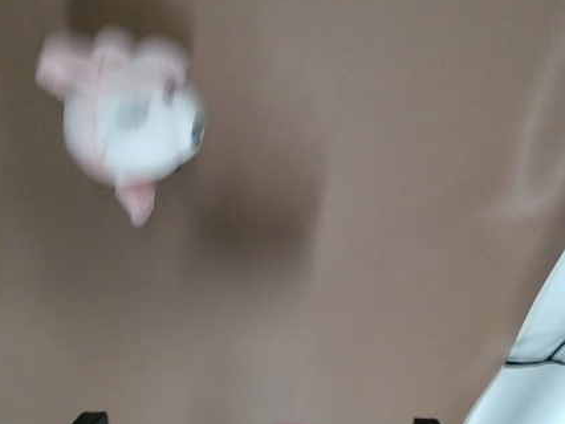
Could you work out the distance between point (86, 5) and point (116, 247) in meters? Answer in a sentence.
Point (116, 247) lies at a distance from point (86, 5) of about 0.28 m.
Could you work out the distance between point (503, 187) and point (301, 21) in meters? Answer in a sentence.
Point (301, 21) lies at a distance from point (503, 187) of about 0.32 m.
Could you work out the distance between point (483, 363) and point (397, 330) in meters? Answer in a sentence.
Point (397, 330) lies at a distance from point (483, 363) of about 0.19 m.
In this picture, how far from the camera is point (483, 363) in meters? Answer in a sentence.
The distance between the lens and point (483, 363) is 0.82 m.
